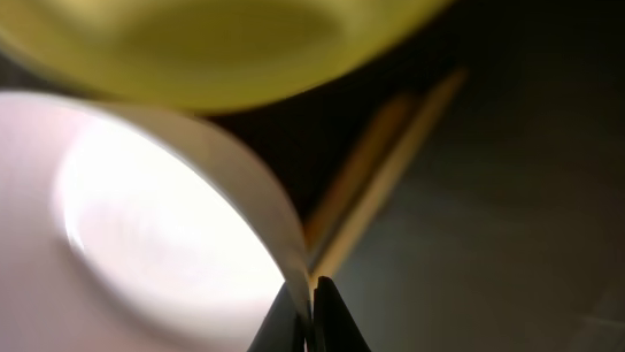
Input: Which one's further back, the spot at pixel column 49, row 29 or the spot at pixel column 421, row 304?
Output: spot at pixel column 421, row 304
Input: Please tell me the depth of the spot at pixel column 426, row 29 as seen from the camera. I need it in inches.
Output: 4.8
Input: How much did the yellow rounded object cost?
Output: I can't tell its price from the photo.
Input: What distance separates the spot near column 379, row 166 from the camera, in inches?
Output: 5.4
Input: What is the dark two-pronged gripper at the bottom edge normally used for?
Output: It is normally used for grasping and picking up objects.
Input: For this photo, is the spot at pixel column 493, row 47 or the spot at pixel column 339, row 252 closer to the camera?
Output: spot at pixel column 493, row 47
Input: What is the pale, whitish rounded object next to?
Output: It is next to a yellow rounded object.
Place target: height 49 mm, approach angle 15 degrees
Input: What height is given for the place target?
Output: The height given is 49 mm.
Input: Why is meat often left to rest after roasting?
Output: Resting lets the juices settle back through the meat so less runs out when it is cut.
